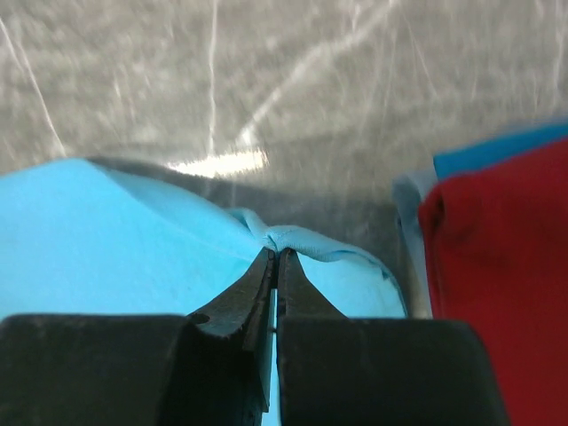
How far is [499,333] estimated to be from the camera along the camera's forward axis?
163mm

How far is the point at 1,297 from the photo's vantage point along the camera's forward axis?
304 mm

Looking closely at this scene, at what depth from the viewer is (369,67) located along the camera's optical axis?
230 millimetres

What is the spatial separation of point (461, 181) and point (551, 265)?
59 mm

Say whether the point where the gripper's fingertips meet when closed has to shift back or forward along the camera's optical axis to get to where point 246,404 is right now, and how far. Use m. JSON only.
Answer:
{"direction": "back", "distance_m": 0.081}

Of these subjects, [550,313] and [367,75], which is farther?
[367,75]

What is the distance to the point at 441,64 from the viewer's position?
22.4cm

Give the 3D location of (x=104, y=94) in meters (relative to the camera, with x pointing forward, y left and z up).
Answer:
(0.261, 0.141, 0.088)

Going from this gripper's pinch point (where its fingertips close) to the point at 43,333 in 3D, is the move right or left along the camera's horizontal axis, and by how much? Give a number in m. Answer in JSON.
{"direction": "left", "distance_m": 0.018}

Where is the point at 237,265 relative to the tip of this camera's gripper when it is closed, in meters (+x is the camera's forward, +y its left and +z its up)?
(0.112, 0.035, -0.022)

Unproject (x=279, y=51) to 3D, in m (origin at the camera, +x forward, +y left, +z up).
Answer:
(0.237, 0.008, 0.110)

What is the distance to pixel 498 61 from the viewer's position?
0.718 feet

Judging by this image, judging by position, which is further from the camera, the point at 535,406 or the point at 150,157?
the point at 150,157

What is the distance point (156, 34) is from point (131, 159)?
3.64 inches

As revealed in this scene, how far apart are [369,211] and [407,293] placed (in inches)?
2.56

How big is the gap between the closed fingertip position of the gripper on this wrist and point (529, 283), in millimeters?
113

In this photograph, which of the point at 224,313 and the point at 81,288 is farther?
the point at 81,288

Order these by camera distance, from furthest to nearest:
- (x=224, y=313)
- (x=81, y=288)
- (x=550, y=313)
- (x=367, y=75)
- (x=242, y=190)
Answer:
(x=81, y=288)
(x=242, y=190)
(x=367, y=75)
(x=550, y=313)
(x=224, y=313)

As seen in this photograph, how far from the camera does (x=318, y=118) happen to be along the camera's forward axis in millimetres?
240

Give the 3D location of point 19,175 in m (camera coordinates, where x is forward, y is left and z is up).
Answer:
(0.279, 0.219, 0.029)

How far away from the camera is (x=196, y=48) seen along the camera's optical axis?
245 mm

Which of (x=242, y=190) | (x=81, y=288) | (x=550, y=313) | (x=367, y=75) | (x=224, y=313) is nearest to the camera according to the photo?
(x=224, y=313)

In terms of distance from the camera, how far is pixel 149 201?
0.26 metres

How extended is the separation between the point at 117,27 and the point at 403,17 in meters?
0.20

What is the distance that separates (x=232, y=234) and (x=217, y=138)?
7.1 centimetres

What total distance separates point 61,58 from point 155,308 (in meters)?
0.21

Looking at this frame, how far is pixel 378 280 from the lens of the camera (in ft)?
0.81
